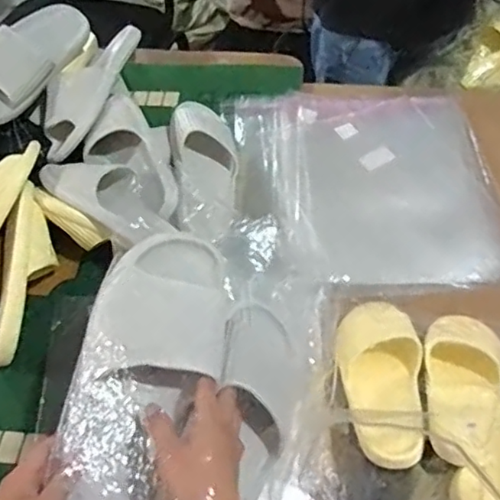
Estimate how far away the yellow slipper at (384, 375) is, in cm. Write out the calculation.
Edges: (379, 301), (381, 467)
True size across the line of sight: about 21.3 cm
Size in the image = sqrt((381 - 379)^2 + (467 - 301)^2) = 166 px
Focal length: about 580 px
Distance = focal length * true size / size in the image = 580 * 21.3 / 166 = 74.4 cm
